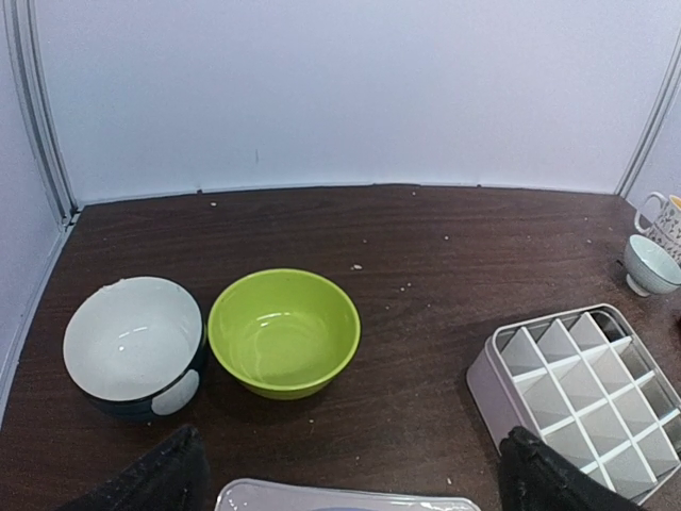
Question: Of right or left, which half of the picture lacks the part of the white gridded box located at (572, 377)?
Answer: left

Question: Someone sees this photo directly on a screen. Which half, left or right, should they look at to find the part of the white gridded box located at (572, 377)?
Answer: right

